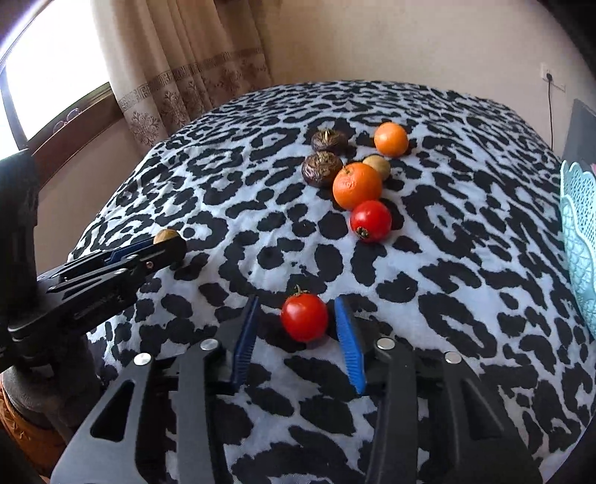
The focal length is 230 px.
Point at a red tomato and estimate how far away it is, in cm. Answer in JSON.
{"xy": [371, 217], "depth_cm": 14.4}
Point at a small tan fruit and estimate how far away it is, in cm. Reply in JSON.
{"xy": [375, 162], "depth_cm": 18.0}
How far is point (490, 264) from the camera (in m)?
0.119
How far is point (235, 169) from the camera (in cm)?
25.7
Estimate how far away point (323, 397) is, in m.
0.097
